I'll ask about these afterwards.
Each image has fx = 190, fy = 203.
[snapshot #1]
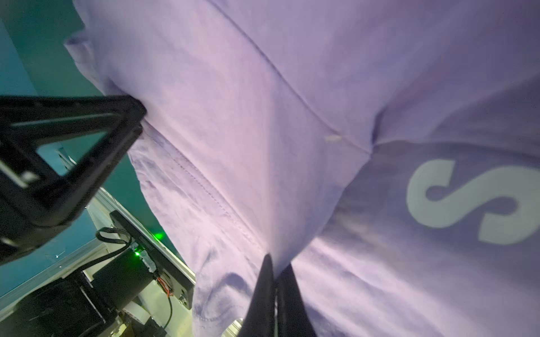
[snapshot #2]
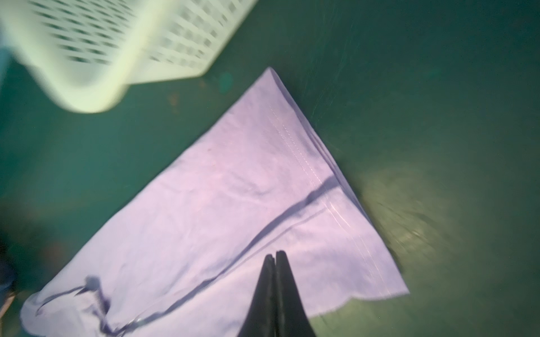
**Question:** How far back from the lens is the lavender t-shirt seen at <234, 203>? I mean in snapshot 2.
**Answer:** About 20 centimetres

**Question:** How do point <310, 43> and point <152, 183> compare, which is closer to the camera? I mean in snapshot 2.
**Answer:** Point <310, 43>

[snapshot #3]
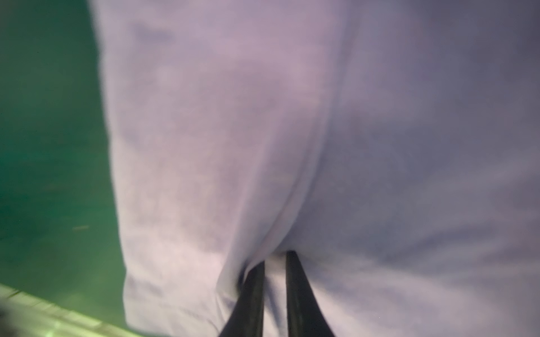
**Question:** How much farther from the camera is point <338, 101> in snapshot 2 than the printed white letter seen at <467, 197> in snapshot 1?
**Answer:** 9 centimetres

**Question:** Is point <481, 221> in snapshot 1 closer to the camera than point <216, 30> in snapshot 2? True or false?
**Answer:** True

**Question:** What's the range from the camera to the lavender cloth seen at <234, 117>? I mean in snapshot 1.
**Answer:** About 9 centimetres

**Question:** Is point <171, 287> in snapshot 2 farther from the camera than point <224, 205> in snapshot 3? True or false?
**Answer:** True

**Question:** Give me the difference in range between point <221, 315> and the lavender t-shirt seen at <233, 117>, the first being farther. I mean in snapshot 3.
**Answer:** About 4 centimetres

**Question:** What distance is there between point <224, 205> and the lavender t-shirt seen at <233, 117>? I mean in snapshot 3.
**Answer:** About 4 centimetres

